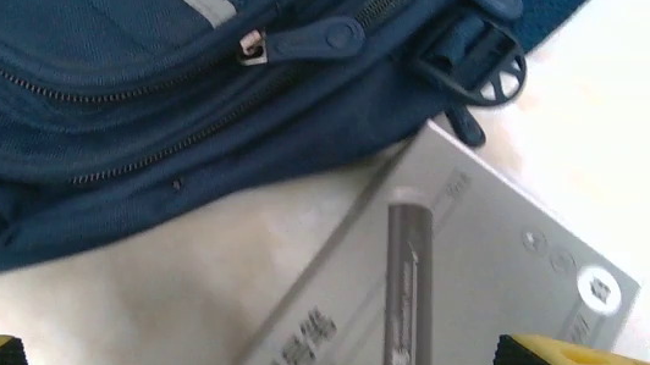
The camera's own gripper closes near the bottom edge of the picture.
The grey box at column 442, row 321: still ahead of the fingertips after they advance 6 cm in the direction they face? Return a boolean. False
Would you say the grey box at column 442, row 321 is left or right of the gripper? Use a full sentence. With respect to the fingers, the grey box at column 442, row 321 is located on the right.
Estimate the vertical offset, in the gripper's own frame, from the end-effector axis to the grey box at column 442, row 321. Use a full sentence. The TCP, moving up or down in gripper coordinates to center on the grey box at column 442, row 321, needs to go 2.4 cm down.
